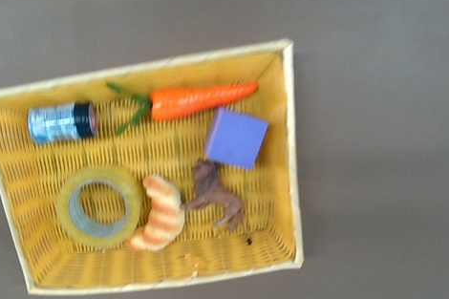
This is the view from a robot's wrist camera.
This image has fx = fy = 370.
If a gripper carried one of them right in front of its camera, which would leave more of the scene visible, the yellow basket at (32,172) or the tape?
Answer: the tape
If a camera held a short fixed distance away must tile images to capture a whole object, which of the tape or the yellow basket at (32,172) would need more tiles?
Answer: the yellow basket
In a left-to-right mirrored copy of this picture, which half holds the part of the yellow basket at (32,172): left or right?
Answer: right
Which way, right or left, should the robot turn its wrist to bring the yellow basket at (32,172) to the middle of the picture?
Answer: left
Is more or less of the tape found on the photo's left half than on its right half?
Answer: more
